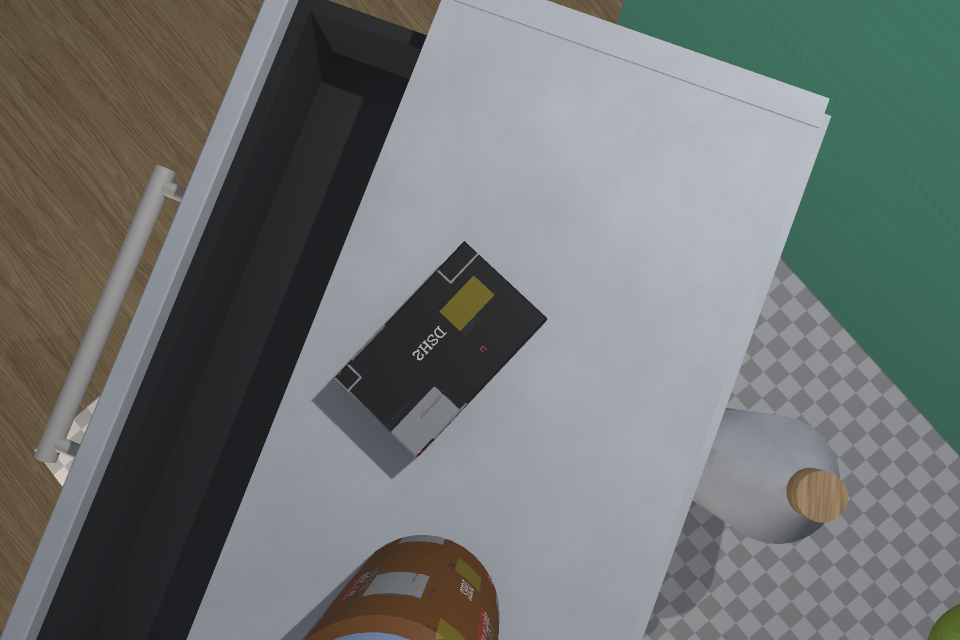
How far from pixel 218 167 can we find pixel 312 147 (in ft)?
0.244

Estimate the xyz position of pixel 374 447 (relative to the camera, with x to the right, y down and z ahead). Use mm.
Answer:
(-48, 58, 345)

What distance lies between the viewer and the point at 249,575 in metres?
0.343

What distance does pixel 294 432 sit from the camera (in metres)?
0.347

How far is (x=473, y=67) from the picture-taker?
35.7 centimetres

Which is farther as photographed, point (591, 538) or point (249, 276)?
point (249, 276)

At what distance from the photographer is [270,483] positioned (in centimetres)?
34.6

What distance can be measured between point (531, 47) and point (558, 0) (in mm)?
1469

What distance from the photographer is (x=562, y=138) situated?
35.3 centimetres

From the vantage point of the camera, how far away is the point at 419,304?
32.8cm

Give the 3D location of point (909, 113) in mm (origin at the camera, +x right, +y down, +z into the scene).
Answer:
(379, -182, 665)

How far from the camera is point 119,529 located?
39.9 cm

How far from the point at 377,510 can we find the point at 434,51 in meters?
0.216

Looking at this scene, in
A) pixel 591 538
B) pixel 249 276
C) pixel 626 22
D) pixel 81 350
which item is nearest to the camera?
pixel 591 538

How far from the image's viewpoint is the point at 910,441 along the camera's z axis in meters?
0.744

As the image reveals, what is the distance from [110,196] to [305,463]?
1.589m

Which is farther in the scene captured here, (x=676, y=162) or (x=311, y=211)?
(x=311, y=211)

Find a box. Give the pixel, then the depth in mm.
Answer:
[440, 349], 326 mm
